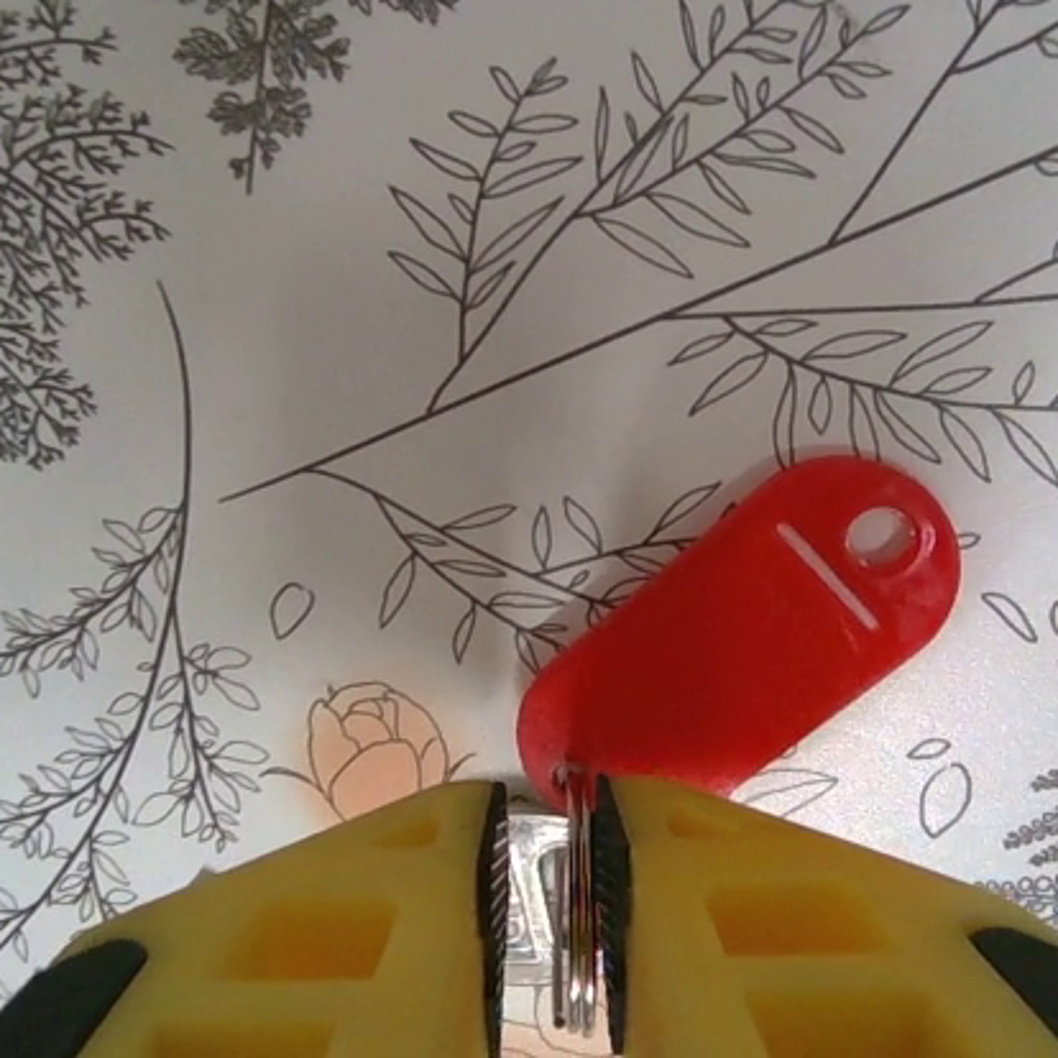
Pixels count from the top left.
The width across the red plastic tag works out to 0.9 inches.
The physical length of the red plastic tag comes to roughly 2.0 inches.
